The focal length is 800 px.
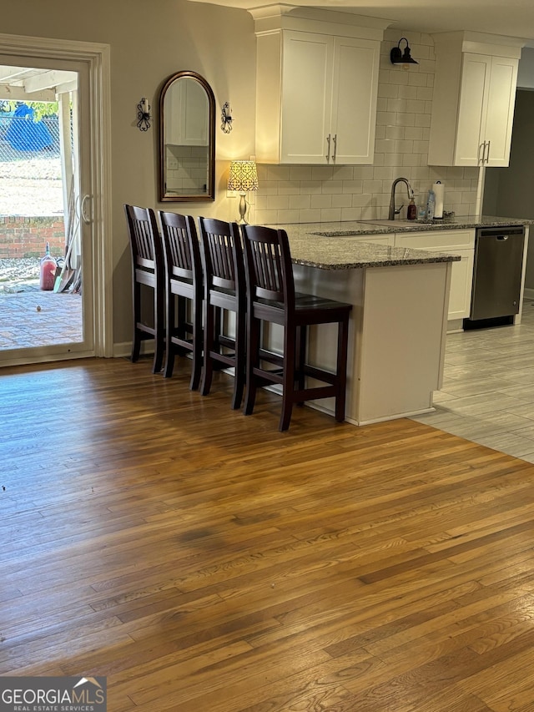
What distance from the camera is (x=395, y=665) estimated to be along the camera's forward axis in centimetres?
228

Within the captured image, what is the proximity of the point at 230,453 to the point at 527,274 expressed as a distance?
231 inches

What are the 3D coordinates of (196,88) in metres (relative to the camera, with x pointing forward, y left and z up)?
(5.78, 0.51, 1.92)

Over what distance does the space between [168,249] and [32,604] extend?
9.80 feet

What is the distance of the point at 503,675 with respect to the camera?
88.3 inches

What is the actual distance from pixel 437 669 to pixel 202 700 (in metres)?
0.67

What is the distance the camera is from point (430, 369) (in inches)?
183

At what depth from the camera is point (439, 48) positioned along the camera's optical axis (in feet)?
22.7

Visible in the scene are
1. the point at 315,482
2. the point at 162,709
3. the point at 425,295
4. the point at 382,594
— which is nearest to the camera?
the point at 162,709

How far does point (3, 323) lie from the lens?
5457 millimetres

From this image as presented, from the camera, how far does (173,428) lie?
14.1 feet

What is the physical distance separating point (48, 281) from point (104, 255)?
1.41 ft

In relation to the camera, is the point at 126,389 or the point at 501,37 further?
the point at 501,37

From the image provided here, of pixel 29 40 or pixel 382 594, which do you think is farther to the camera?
pixel 29 40

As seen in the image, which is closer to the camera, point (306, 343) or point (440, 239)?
point (306, 343)

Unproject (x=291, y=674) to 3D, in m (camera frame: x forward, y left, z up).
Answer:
(2.23, -0.07, -0.89)

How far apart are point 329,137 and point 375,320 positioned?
2429 millimetres

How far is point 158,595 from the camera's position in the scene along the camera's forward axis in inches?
104

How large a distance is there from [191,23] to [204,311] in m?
2.21

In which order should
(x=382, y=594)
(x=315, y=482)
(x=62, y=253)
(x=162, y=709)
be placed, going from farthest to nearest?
1. (x=62, y=253)
2. (x=315, y=482)
3. (x=382, y=594)
4. (x=162, y=709)

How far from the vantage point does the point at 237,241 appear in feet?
14.5

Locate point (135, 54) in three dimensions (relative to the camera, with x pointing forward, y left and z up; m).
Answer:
(5.48, 0.90, 2.06)

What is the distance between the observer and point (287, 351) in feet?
13.8
